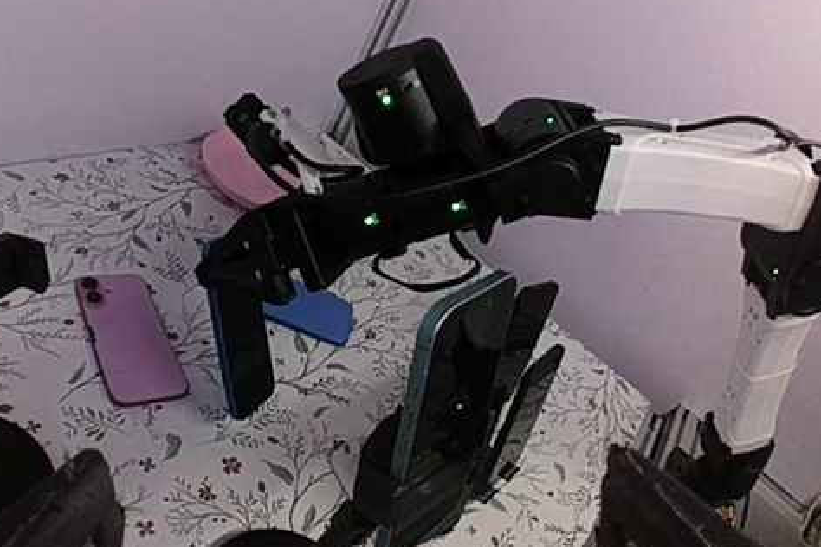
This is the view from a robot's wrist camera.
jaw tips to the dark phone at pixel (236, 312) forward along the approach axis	29.2 cm.
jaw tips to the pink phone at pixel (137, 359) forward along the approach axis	29.9 cm.
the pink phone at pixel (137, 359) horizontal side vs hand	Left.
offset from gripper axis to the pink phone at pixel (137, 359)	18.8 cm left and 24.4 cm down.
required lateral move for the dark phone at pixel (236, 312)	Left.
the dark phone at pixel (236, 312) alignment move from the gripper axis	9.2 cm left and 18.3 cm down.
